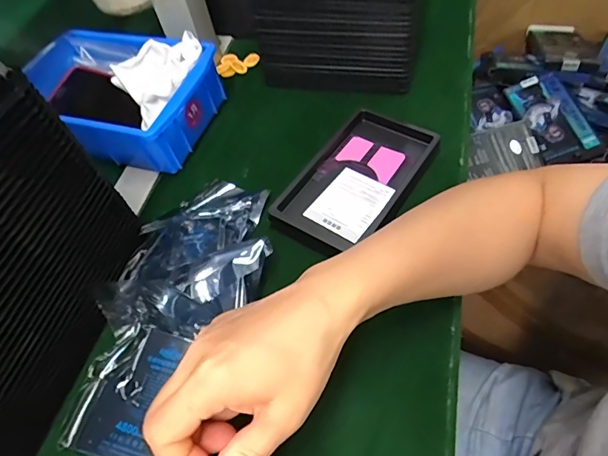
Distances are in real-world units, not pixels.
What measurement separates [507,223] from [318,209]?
0.522ft

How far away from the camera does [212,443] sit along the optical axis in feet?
0.821

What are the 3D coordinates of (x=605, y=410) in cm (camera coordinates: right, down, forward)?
(19.3, 11.7, 27.0)

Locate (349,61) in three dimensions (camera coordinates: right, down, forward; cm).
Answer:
(4.9, -17.8, 46.4)

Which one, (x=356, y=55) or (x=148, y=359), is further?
(x=356, y=55)

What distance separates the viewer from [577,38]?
0.846 meters

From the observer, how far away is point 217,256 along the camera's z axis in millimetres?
359

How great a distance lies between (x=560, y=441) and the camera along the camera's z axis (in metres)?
0.380

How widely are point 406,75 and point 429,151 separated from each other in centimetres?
10.0

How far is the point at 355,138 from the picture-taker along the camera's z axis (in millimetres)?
440

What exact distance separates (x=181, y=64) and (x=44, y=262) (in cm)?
23.9

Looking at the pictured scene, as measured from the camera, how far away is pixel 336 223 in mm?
380

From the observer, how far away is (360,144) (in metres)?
0.442

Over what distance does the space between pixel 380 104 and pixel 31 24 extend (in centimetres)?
71.2

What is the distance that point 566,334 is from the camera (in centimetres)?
50.9

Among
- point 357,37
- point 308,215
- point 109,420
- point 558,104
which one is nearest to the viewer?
point 109,420

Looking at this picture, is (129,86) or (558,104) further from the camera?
(558,104)

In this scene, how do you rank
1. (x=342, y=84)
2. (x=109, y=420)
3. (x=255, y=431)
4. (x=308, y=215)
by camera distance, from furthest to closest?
(x=342, y=84) > (x=308, y=215) > (x=109, y=420) > (x=255, y=431)

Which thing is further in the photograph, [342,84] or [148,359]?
[342,84]

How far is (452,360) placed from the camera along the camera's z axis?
31.6cm

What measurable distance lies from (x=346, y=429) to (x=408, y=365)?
0.064m

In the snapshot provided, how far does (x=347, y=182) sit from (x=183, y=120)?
0.173m

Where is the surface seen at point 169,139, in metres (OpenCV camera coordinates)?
(-0.127, -0.084, 0.425)
